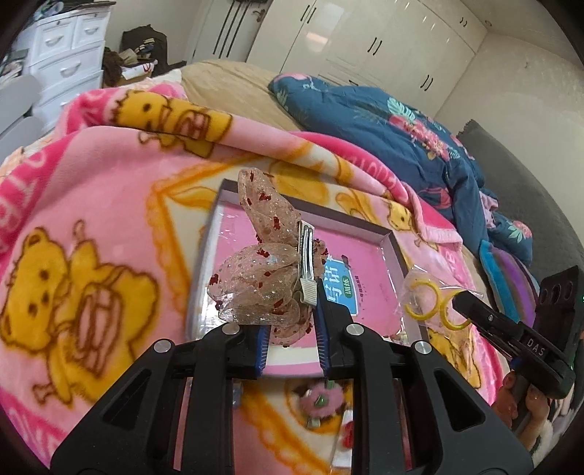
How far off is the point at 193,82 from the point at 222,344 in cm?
85.0

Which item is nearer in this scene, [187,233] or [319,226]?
[187,233]

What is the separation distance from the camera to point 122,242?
0.20 metres

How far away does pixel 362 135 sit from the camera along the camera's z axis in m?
0.53

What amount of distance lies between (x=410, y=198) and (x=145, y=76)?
1722 millimetres

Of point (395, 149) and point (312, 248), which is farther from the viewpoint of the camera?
point (395, 149)

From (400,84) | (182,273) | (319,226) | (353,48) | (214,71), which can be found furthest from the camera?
(400,84)

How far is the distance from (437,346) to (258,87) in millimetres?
1068

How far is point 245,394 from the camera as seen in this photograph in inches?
6.55

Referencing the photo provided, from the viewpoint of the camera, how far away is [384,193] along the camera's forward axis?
52.3 centimetres

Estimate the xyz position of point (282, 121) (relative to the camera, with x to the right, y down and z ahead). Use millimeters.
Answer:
(-29, -345, 638)

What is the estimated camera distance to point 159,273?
20.4 centimetres

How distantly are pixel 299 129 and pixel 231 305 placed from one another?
659mm

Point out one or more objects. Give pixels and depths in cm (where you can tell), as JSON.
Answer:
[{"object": "shallow grey-rimmed box", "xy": [387, 234], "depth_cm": 39.0}, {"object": "blue floral quilt", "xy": [383, 121], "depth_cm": 54.3}, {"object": "pink teddy-bear blanket", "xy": [91, 219]}, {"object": "sheer pink bow hair clip", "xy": [263, 270], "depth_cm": 10.1}]

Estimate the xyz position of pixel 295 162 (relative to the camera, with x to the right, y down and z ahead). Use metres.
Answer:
(0.008, -0.133, 0.413)

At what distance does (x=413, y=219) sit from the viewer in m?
0.52

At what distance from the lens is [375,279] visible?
0.34 metres

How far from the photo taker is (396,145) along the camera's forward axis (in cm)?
52.2
